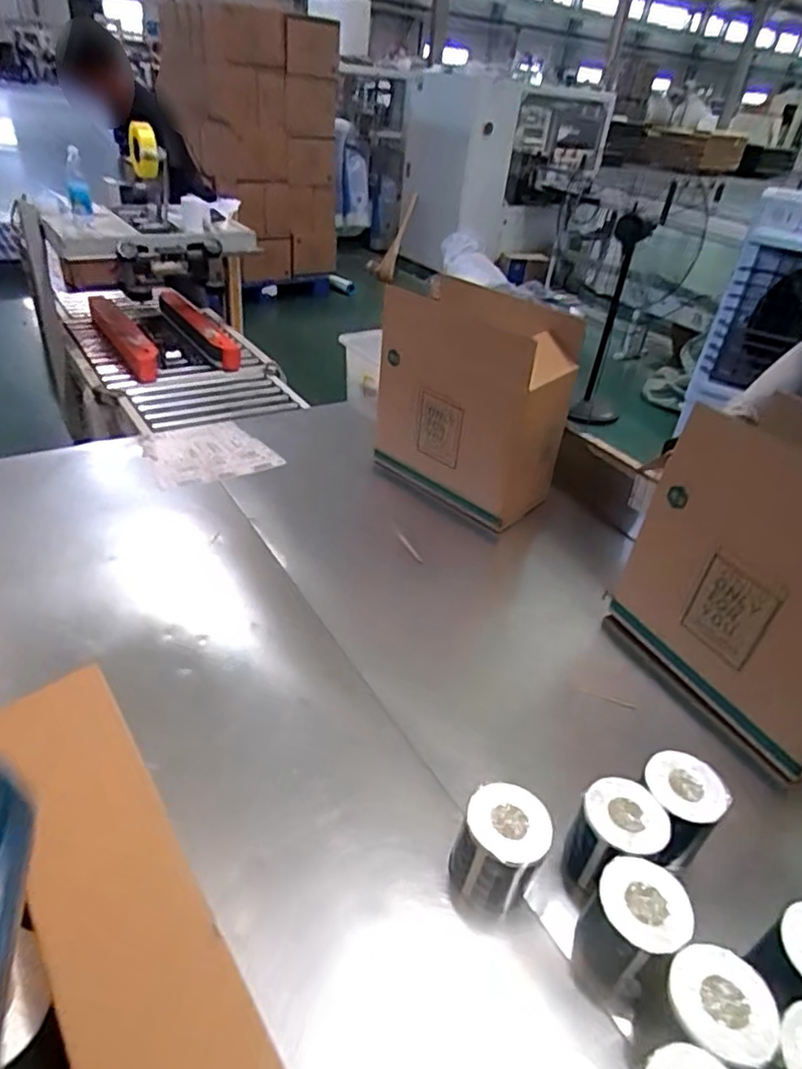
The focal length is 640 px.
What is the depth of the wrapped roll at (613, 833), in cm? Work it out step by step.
Opposite edges: (561, 876), (667, 814)
Real size ≈ 14.6 cm
Size in pixels = √((667 − 561)² + (876 − 814)²) = 123 px
Depth = focal length × real size ÷ size in pixels = 640 × 14.6 ÷ 123 = 76.0 cm
